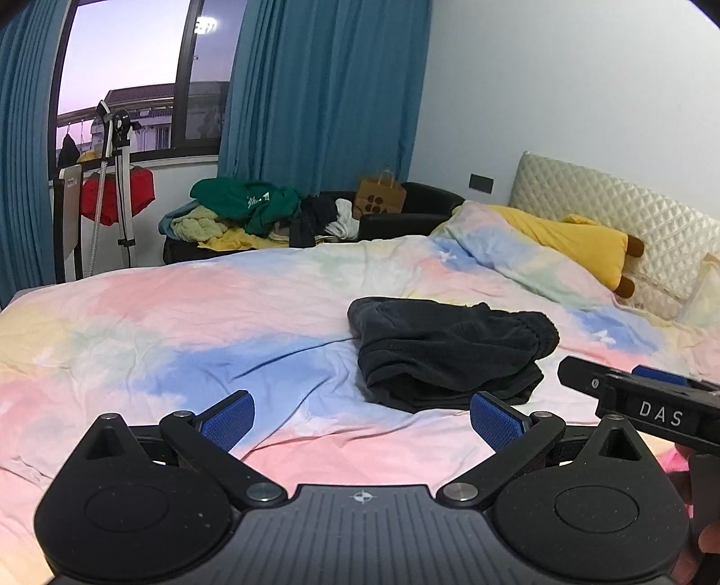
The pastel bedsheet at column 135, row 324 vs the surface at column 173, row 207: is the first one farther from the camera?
No
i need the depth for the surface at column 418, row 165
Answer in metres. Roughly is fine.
2.38 metres or so.
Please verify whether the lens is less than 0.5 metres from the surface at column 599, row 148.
No
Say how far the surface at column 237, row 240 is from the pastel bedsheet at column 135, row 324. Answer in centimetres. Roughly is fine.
Around 116 centimetres, point to point.
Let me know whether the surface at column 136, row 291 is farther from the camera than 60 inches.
No
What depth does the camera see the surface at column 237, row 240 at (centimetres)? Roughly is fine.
Close to 163 centimetres.
